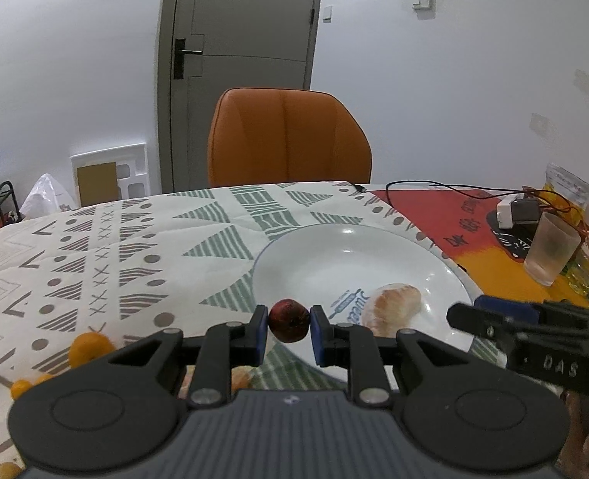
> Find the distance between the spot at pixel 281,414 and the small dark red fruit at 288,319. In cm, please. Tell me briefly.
The distance is about 8.0cm.
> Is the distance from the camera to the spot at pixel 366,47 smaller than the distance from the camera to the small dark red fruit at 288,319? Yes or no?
No.
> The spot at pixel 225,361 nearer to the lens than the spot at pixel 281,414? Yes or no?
No.
